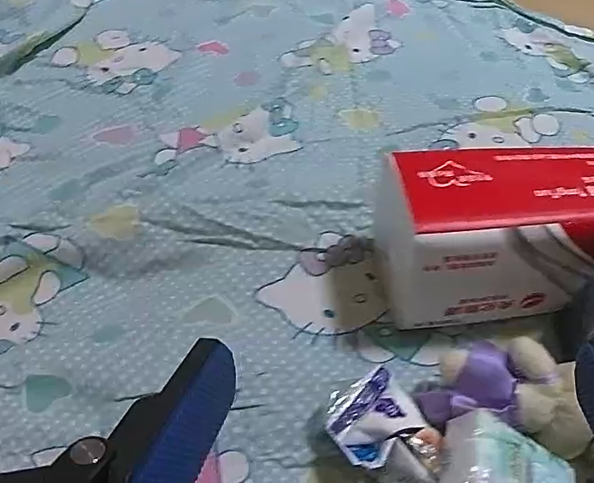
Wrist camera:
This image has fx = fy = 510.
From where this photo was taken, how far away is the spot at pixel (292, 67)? 43.6 centimeters
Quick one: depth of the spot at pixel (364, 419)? 24.1 centimeters
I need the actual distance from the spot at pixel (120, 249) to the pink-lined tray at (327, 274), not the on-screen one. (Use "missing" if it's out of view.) missing
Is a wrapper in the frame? yes
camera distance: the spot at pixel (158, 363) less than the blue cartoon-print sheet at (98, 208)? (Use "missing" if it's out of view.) yes
